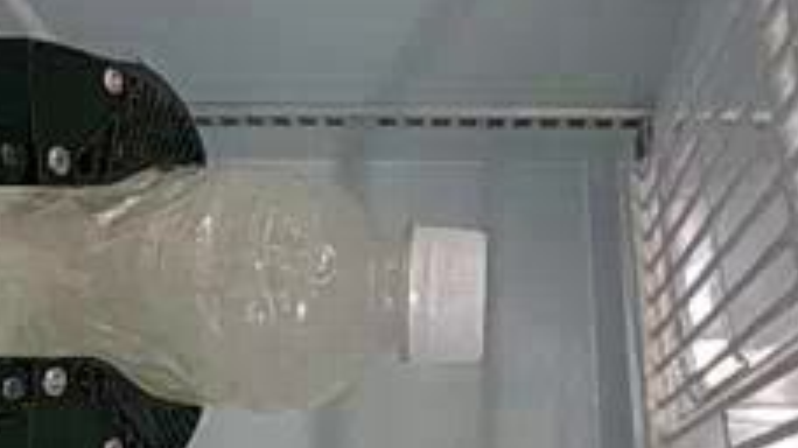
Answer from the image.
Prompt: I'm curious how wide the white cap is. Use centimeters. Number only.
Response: 2

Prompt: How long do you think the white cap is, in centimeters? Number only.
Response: 3

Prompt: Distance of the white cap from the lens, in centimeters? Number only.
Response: 16

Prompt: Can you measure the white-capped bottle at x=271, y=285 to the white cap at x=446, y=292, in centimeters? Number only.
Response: 4

